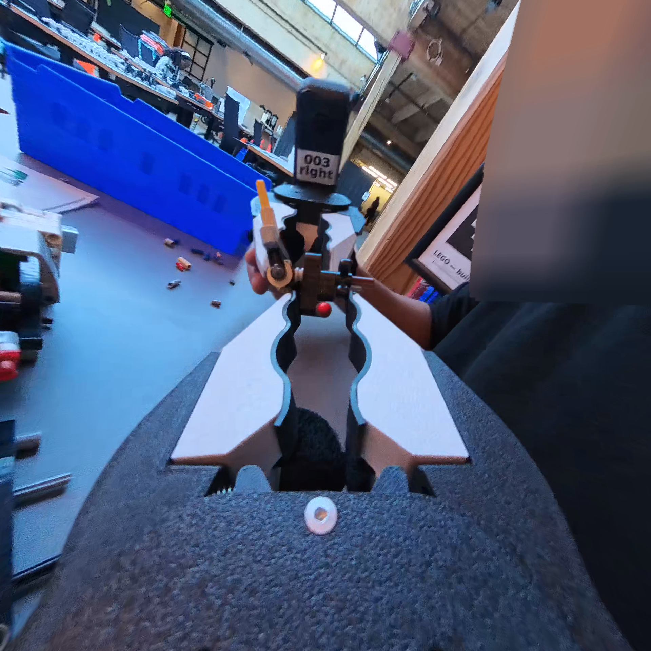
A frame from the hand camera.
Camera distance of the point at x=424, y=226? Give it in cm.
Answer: 77.9
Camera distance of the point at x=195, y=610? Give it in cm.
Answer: 3.9
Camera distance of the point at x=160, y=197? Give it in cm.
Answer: 36.7
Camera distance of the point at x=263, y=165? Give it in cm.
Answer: 289.2
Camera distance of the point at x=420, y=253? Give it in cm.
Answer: 65.6
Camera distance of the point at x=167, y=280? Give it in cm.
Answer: 28.5
